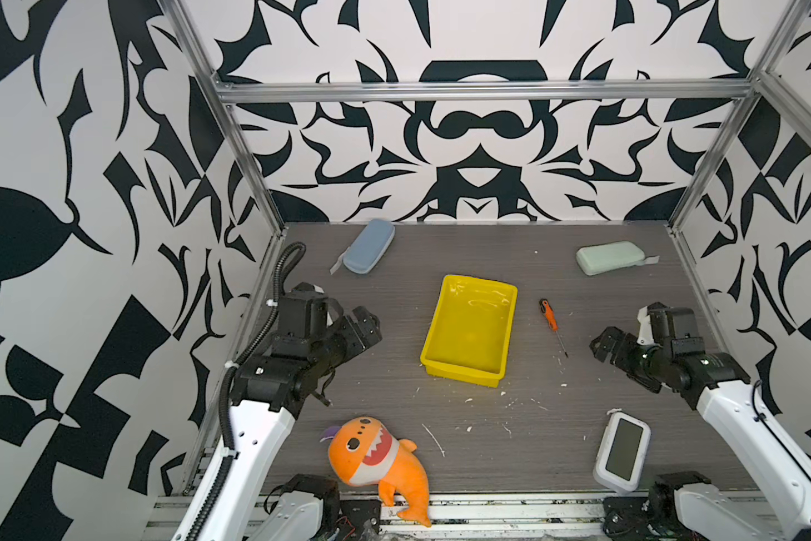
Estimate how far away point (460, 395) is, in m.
0.912
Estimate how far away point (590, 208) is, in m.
1.248
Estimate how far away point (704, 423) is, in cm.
56.2
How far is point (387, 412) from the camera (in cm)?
88.4
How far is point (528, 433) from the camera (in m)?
0.858
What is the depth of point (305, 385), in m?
0.525
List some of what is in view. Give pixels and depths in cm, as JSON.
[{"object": "white tablet device", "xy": [624, 442], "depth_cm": 80.3}]
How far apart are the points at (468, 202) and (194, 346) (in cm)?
76.5
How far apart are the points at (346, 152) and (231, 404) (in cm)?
77.3
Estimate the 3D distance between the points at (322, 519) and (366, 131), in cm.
83.3
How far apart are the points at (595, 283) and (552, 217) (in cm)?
26.3
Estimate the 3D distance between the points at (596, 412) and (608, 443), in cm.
9.0
